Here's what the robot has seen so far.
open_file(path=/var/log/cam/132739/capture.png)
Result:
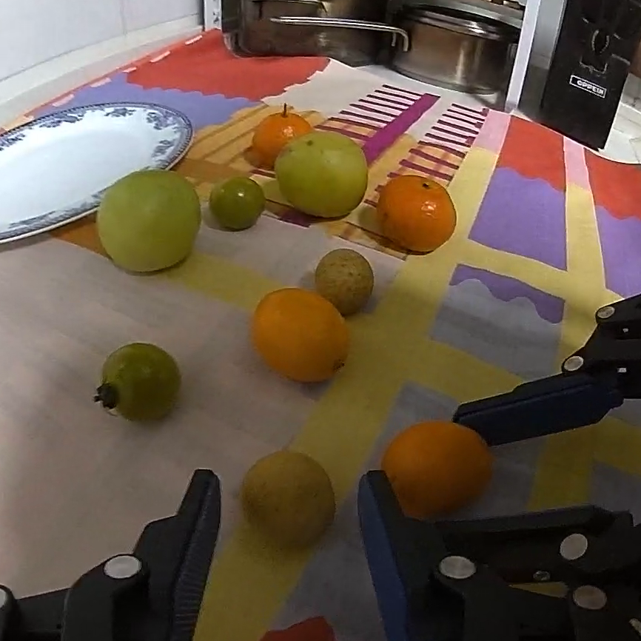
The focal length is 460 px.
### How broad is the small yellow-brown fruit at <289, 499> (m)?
0.03 metres

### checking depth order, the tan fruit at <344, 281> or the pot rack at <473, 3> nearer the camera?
the tan fruit

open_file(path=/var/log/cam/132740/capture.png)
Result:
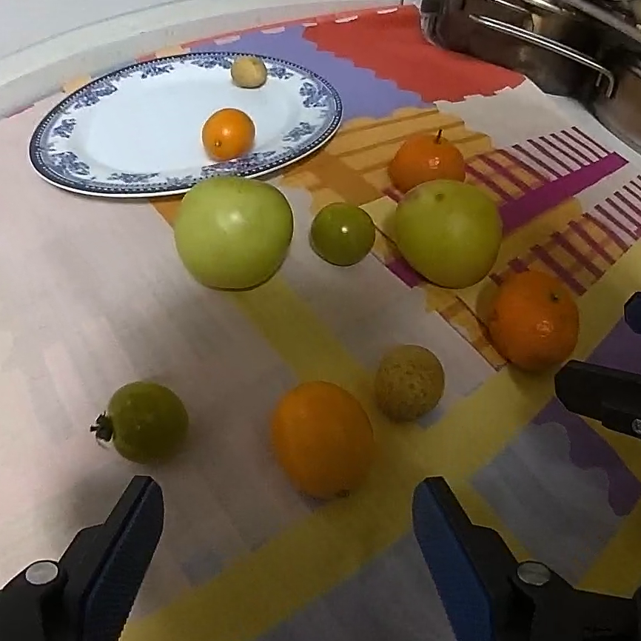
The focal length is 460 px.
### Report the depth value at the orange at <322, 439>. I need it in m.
0.14 metres

